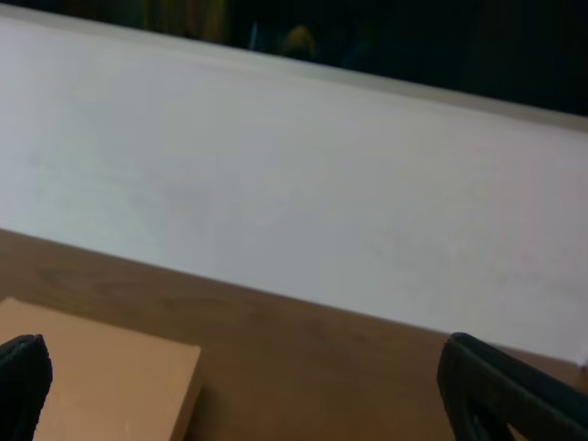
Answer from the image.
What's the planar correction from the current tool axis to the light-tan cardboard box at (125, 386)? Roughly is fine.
Roughly 9cm to the left and 18cm down.
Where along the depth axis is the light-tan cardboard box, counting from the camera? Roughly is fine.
32cm from the camera.
